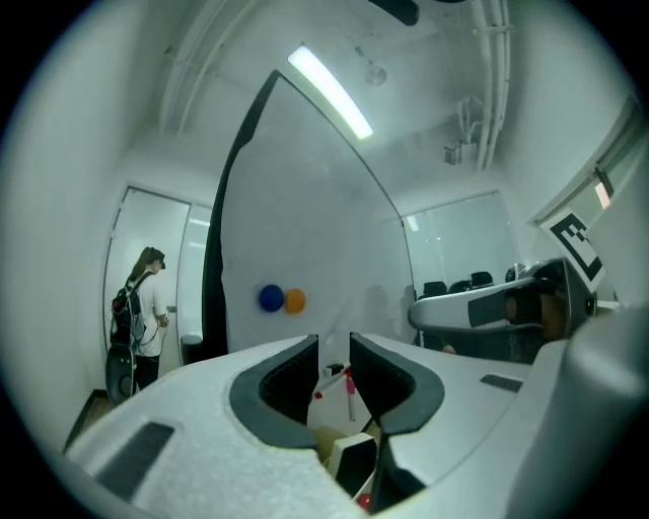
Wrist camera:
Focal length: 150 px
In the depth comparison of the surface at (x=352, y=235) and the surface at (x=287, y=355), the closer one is the surface at (x=287, y=355).
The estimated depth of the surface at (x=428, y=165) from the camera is 219 cm.
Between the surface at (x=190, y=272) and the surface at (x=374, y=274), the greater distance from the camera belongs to the surface at (x=190, y=272).
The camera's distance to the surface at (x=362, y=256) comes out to 38 cm.
